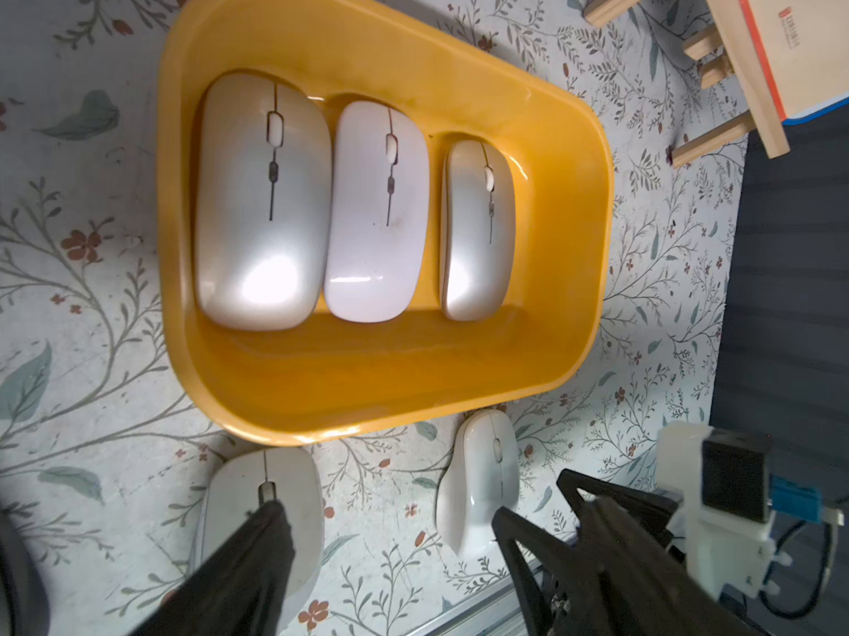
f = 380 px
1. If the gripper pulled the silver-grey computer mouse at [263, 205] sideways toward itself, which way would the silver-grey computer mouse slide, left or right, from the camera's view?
right
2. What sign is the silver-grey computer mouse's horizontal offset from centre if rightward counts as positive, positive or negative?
negative
